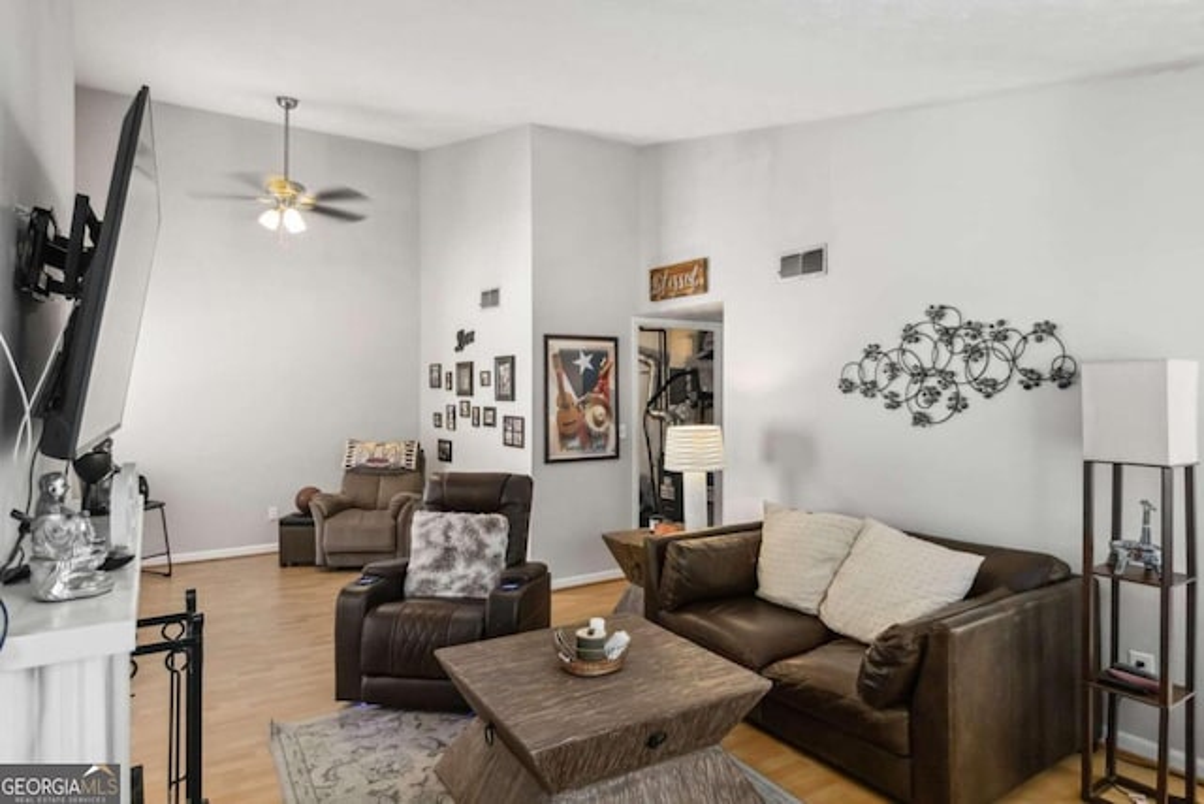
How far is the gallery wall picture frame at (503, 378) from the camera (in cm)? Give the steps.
Opposite edges: (504, 355), (504, 401)
Real span ≈ 35.7 cm
Span in pixels = 401 − 355 = 46 px
Focal length ≈ 710 px
Distance = focal length × real span / span in pixels = 710 × 35.7 / 46 = 551.0 cm
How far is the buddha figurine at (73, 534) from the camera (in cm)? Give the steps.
Opposite edges: (49, 474), (77, 599)
Real span ≈ 22.3 cm
Span in pixels = √((77 − 49)² + (599 − 474)²) = 128 px
Distance = focal length × real span / span in pixels = 710 × 22.3 / 128 = 123.7 cm
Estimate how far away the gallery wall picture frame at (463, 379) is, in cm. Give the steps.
Opposite edges: (464, 361), (464, 396)
Real span ≈ 30.8 cm
Span in pixels = 396 − 361 = 35 px
Distance = focal length × real span / span in pixels = 710 × 30.8 / 35 = 624.8 cm
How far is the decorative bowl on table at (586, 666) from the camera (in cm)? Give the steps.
Opposite edges: (553, 641), (623, 666)
Real span ≈ 25.8 cm
Span in pixels = √((623 − 553)² + (666 − 641)²) = 74 px
Distance = focal length × real span / span in pixels = 710 × 25.8 / 74 = 247.5 cm
